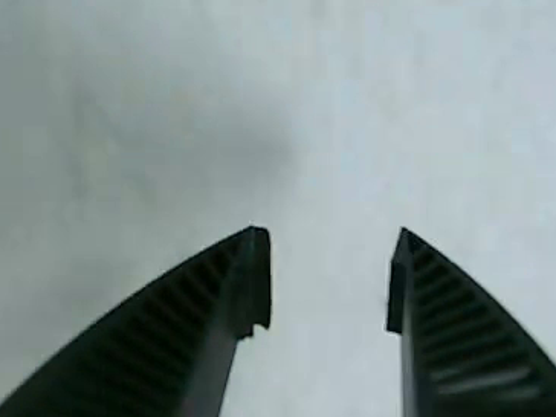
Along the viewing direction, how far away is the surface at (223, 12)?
It's about 5.8 inches away.
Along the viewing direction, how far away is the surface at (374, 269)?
It's about 6.2 inches away.
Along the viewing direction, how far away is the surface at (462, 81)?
It's about 6.1 inches away.
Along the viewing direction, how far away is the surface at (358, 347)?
It's about 6.2 inches away.
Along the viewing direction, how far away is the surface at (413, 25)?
It's about 6.0 inches away.
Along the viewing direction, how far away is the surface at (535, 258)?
It's about 6.4 inches away.
